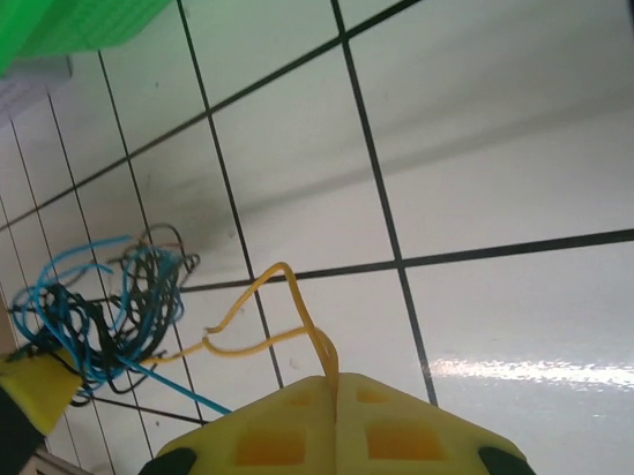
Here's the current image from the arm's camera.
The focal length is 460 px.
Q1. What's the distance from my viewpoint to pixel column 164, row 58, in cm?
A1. Roughly 27.4 cm.

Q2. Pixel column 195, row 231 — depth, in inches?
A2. Roughly 11.5 in.

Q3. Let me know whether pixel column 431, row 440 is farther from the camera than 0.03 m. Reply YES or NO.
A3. YES.

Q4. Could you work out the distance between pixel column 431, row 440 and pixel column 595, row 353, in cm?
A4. Roughly 11.9 cm.

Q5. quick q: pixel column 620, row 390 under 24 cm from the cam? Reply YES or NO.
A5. YES.

